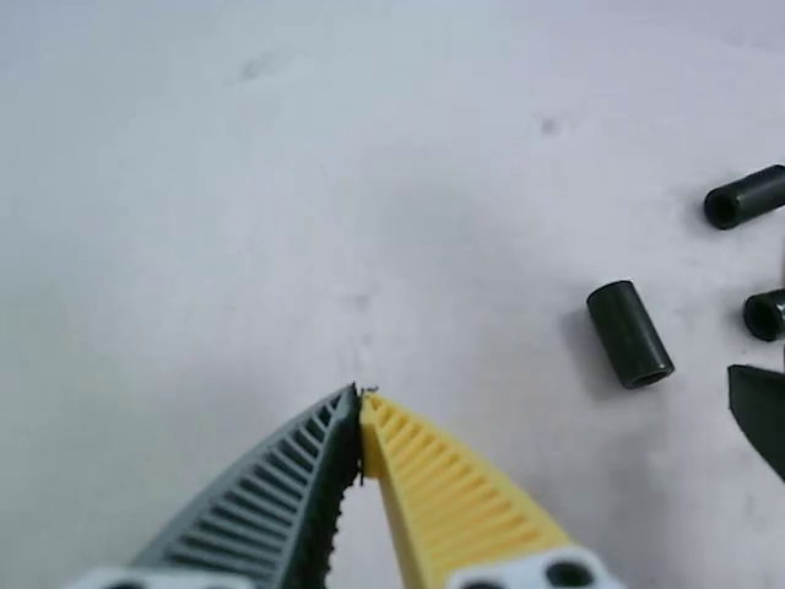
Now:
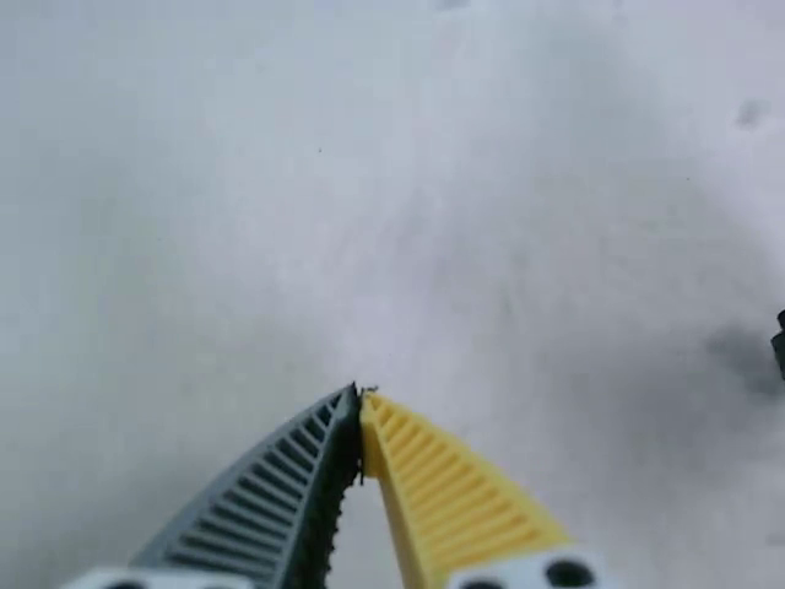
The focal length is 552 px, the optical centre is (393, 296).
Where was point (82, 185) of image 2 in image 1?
out of view
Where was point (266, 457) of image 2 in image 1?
on the gripper
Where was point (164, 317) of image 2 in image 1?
out of view
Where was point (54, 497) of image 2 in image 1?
out of view
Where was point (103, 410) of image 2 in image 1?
out of view
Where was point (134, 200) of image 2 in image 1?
out of view
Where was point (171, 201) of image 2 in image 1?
out of view
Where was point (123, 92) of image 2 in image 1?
out of view
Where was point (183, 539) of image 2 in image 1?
on the gripper
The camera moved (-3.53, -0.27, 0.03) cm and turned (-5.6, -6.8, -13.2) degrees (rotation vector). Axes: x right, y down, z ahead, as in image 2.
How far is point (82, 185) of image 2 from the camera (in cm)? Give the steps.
Match in image 1: out of view, so can't triangulate
Depth by eye ≈ 20.5 cm
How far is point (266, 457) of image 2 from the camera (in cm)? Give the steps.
Match in image 1: it moves with the camera, so can't triangulate
Depth by eye ≈ 9.9 cm
